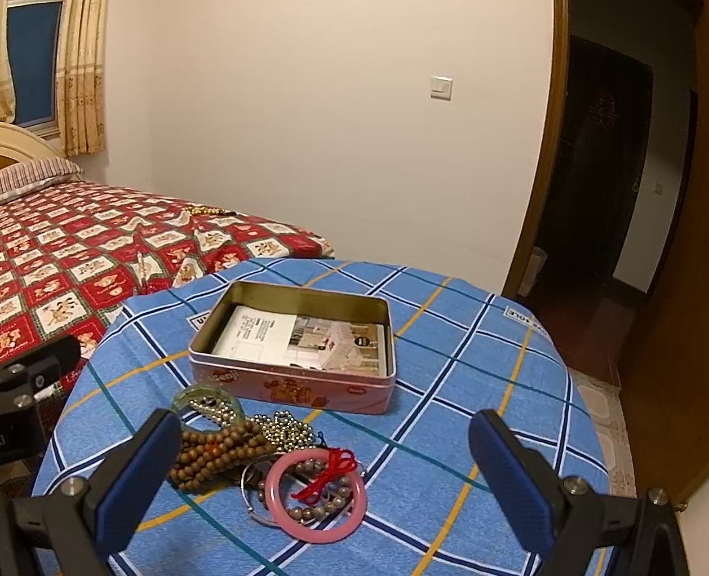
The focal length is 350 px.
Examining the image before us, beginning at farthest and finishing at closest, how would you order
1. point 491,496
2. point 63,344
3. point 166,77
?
point 166,77 → point 491,496 → point 63,344

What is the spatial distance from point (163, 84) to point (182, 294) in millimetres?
2226

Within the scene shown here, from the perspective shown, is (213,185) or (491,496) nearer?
(491,496)

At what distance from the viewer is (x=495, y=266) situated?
140.0cm

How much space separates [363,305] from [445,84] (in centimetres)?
120.1

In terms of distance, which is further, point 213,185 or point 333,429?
point 213,185

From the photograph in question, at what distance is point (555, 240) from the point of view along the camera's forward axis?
2.32 m

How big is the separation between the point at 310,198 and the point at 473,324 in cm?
135.2

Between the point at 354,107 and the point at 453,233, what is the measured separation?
2.309ft

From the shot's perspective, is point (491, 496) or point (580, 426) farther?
point (580, 426)

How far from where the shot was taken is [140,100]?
182.2 cm

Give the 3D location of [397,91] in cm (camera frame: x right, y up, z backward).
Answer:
(19.9, 83.5, -129.2)

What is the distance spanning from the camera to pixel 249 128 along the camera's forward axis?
5.448ft

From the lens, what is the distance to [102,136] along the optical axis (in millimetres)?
1630

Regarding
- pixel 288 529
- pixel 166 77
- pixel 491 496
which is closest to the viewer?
pixel 288 529

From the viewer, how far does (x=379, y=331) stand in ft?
1.39

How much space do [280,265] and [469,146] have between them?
1.07 m

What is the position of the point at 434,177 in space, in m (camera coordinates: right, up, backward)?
(0.339, 0.465, -1.373)

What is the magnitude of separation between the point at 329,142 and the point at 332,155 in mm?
64

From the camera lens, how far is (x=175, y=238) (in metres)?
0.61

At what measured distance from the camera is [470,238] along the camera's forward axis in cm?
140.2

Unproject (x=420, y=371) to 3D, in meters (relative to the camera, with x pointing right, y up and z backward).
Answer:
(0.075, -0.093, -0.374)

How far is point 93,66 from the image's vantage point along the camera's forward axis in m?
1.33
